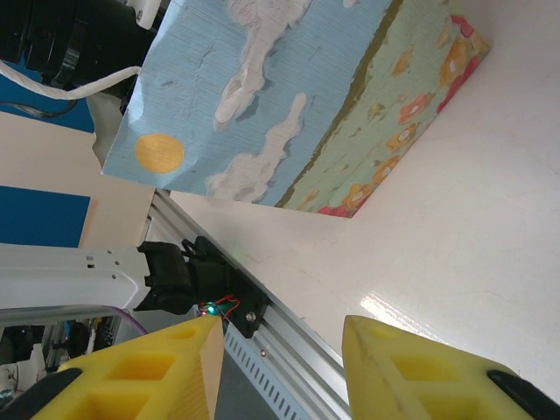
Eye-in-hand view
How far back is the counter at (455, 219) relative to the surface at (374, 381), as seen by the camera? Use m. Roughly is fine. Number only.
0.25

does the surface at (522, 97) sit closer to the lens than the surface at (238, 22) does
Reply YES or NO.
NO

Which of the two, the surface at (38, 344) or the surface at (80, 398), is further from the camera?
surface at (38, 344)

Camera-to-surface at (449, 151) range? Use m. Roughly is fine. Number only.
0.32

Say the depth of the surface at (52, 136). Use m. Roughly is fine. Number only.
0.58

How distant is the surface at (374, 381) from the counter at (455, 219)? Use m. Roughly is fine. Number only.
0.29

